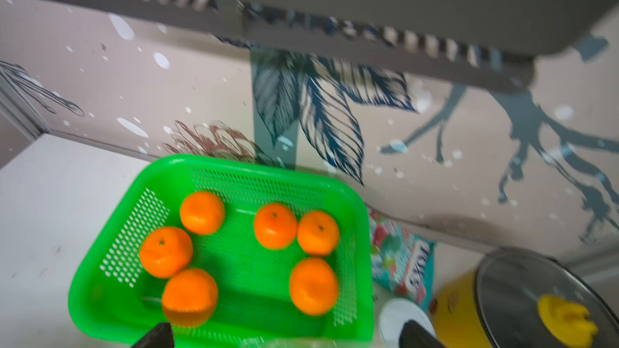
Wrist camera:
To move the vivid green basket seen at (115, 293) toward the frame edge it is already nearest, should the wrist yaw right or left?

right

To push the vivid green basket seen at (115, 293) out of the shot without it ever being centred, should the camera turn left or right?

right

